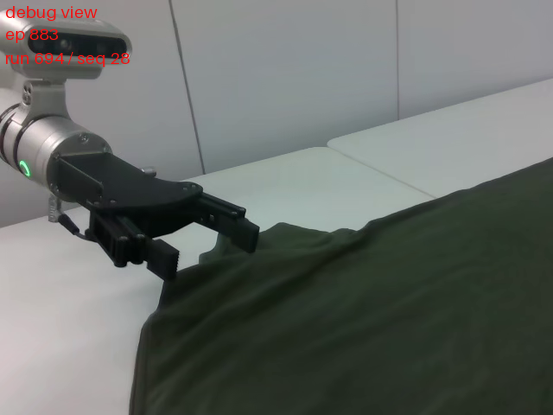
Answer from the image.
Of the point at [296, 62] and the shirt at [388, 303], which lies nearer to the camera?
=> shirt at [388, 303]
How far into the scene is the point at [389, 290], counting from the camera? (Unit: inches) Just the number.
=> 19.0
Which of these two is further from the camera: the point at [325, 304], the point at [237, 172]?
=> point at [237, 172]
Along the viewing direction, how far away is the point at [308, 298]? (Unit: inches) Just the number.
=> 19.1
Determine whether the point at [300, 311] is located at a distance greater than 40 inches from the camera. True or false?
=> false
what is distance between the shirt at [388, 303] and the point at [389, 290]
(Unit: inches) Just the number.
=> 0.7
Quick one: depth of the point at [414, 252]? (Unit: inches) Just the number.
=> 21.3
